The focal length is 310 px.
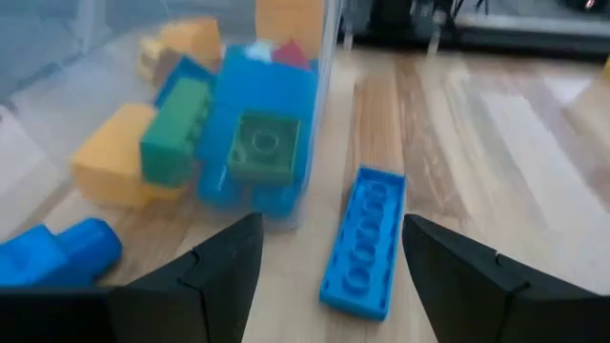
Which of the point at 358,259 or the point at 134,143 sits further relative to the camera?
the point at 134,143

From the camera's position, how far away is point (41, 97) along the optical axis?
0.976 feet

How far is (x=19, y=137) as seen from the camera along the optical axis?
0.25 metres

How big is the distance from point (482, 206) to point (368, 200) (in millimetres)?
80

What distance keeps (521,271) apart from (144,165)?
0.17m

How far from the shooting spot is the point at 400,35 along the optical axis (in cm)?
38.7

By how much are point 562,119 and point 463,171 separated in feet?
0.47

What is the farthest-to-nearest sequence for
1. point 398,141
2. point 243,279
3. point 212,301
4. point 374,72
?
1. point 374,72
2. point 398,141
3. point 243,279
4. point 212,301

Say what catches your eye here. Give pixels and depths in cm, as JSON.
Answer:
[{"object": "flat blue brick", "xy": [363, 237], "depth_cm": 17.1}]

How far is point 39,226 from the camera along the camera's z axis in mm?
147

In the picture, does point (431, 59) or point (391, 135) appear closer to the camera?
point (391, 135)

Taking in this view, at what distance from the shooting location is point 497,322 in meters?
0.06

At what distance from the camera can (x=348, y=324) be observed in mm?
147

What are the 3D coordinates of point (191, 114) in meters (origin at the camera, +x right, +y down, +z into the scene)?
(-0.063, -0.032, 0.171)

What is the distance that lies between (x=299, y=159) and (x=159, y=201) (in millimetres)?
91

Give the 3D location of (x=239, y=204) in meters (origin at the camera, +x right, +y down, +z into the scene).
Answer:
(-0.038, 0.018, 0.179)

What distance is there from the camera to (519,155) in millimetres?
245

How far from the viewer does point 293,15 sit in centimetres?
26.8
